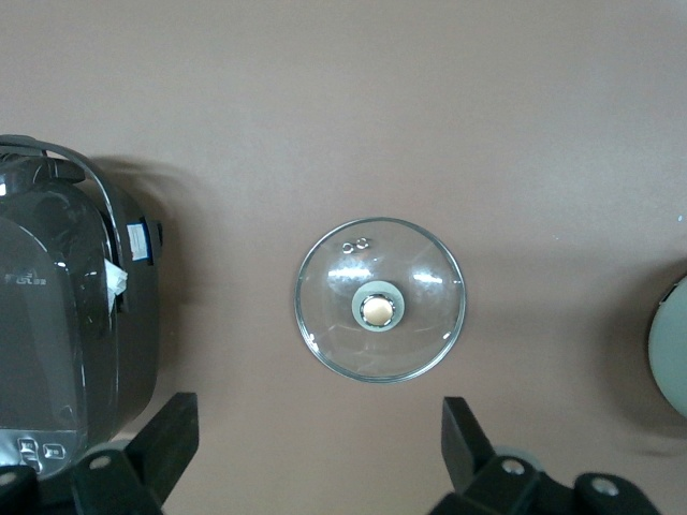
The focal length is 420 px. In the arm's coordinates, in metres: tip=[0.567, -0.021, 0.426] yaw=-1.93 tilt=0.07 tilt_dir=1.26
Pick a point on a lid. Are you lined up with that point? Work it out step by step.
Lid: pixel (380, 287)
Going straight down, the gripper lands at: (360, 278)
Offset right in the image ≈ 0.028 m
Offset up in the image ≈ -0.008 m
Image right, in the arm's axes = (cos(yaw), sin(yaw)) = (cos(-1.93), sin(-1.93)) = (-0.352, -0.936)
Image up, in the arm's axes = (-sin(yaw), cos(yaw)) = (0.936, -0.352)
Move = offset right * image right + offset up * image up = 0.028 * (-0.352, -0.936) + (-0.008) * (0.936, -0.352) = (-0.017, -0.023) m
Goal = tip + move = (0.567, -0.021) + (-0.017, -0.023) = (0.550, -0.044) m
Distance to move = sqrt((-0.017)^2 + (-0.023)^2) = 0.029 m
Lined up (within 0.02 m)? 0.029 >= 0.02, so no
